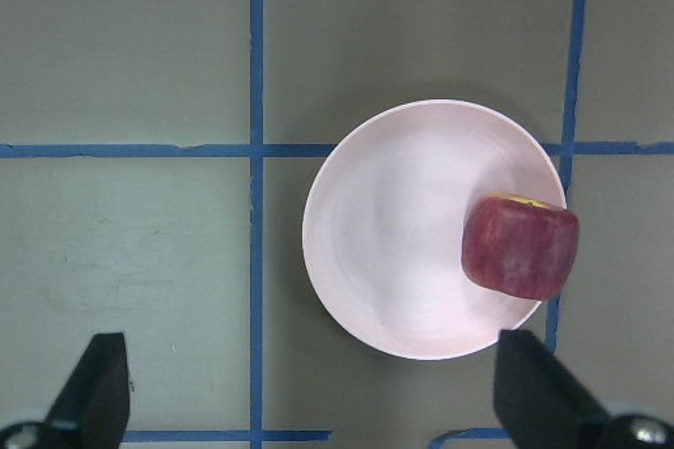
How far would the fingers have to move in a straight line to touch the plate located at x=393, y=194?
12.7 inches
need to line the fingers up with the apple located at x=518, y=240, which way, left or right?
right
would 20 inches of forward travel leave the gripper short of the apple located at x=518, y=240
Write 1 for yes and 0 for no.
0
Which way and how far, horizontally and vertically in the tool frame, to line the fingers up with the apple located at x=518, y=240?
right: 5.9 inches, down: 1.5 inches
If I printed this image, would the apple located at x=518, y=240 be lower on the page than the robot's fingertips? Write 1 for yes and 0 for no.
0
